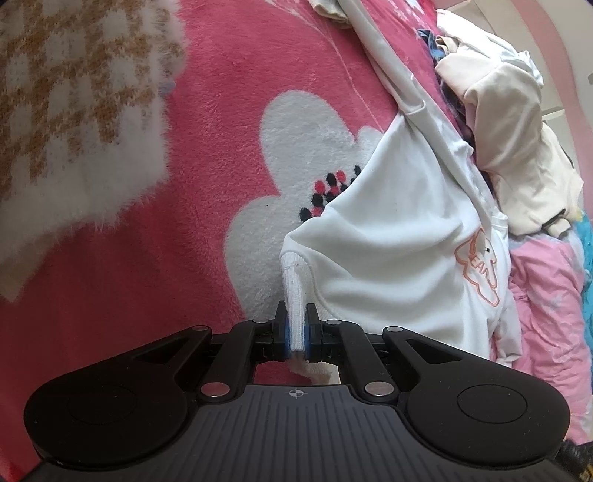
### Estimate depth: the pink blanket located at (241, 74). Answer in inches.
~6.2in

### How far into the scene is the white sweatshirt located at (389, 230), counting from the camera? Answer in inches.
~8.6in

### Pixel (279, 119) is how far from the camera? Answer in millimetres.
~174mm

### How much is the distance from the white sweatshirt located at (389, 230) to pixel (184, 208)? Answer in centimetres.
~15.9cm

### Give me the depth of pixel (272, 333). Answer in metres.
~0.102m

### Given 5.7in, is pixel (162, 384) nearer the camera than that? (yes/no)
Yes

